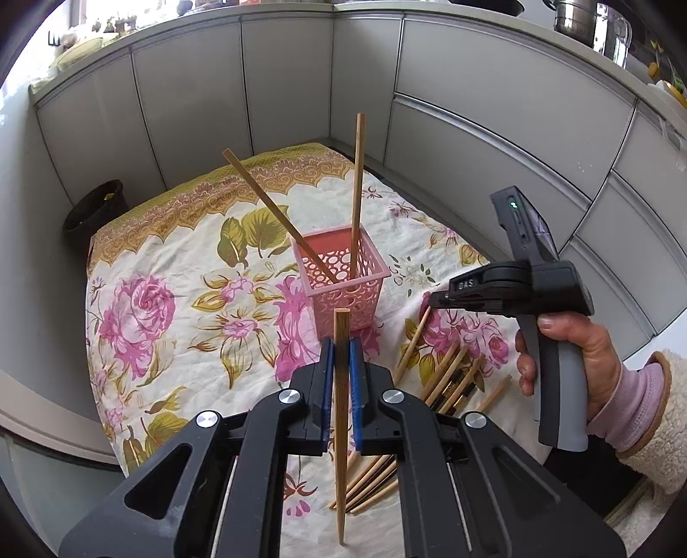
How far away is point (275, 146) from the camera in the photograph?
106.8 cm

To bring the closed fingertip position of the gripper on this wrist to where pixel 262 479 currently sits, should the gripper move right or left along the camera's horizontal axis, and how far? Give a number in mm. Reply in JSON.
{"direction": "left", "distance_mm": 18}

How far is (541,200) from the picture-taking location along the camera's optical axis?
1.814ft

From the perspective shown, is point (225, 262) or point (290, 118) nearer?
point (225, 262)

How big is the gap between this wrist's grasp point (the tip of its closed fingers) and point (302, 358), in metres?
0.172

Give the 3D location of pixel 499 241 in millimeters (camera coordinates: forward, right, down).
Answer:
(746, 504, -128)

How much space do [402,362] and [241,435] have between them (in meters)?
0.246

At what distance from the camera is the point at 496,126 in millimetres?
553

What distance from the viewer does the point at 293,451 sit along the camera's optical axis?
6.6 centimetres

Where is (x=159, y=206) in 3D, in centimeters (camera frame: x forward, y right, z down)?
(43.6, -38.3, -15.4)

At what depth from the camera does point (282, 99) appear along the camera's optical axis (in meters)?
0.903

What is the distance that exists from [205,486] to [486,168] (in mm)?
857

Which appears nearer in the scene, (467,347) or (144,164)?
(467,347)

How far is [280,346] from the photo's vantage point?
11.63 inches

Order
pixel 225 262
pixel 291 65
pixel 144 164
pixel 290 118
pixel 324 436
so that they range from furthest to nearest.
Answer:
pixel 290 118 → pixel 291 65 → pixel 144 164 → pixel 225 262 → pixel 324 436

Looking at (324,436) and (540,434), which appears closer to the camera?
(324,436)

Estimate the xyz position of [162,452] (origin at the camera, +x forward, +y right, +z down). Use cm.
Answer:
(4.8, -5.0, 4.7)

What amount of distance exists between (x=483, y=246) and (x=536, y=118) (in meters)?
0.487

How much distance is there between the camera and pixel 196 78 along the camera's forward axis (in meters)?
0.618

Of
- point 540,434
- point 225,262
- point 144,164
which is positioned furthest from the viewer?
point 144,164

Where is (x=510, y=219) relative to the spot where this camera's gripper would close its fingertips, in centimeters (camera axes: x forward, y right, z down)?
(4.9, 13.5, -8.4)

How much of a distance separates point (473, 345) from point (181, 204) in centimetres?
55.1

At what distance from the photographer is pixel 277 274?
36.0cm

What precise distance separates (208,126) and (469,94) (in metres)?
0.914

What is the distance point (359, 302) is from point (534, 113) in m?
0.669

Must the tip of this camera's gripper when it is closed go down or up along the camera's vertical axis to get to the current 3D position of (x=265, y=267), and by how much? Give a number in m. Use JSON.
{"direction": "up", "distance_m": 0.054}

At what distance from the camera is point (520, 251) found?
0.168 metres
